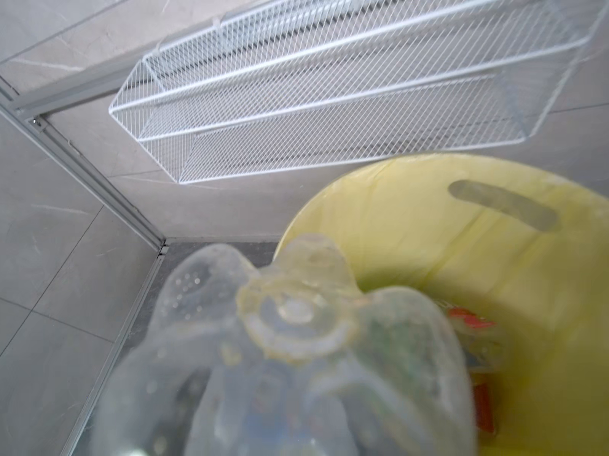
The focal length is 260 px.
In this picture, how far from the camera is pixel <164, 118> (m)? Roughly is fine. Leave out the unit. 0.31
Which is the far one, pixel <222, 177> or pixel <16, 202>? pixel <16, 202>
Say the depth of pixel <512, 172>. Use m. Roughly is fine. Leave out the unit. 0.25
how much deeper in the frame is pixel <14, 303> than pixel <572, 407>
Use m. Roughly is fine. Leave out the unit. 0.17
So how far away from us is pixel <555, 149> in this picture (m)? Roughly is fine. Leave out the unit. 0.41
